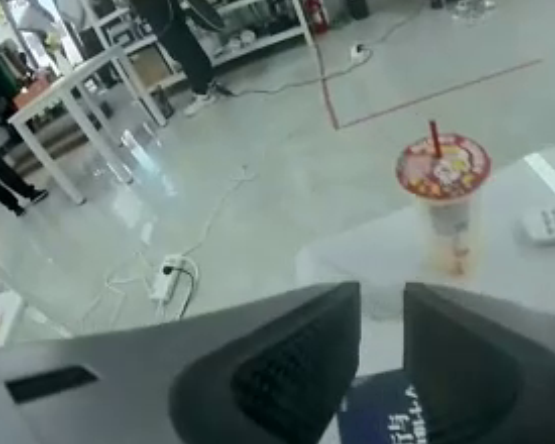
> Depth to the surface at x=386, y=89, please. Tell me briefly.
Somewhere near 1.50 metres.
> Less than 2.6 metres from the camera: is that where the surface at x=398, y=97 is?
Yep
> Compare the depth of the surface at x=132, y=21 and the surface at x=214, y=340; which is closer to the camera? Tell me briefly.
That would be the surface at x=214, y=340.
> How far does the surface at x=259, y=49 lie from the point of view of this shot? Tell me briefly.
Roughly 2.90 metres.
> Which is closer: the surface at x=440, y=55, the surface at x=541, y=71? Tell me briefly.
The surface at x=541, y=71 sits closer.
